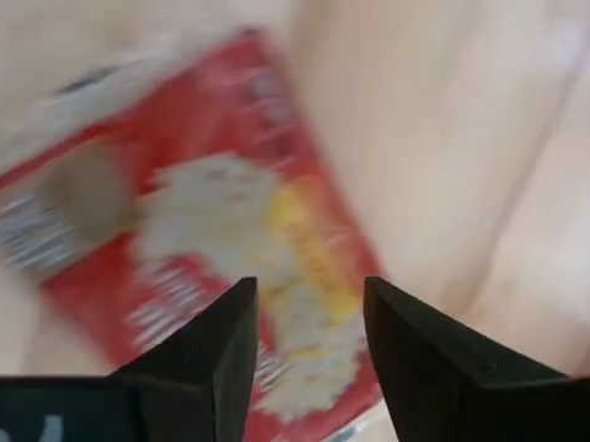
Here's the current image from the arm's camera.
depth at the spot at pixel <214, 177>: 13.1 cm.
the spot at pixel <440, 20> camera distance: 15.3 cm.
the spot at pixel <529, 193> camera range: 19.5 cm.
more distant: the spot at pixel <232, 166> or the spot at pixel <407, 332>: The spot at pixel <232, 166>.
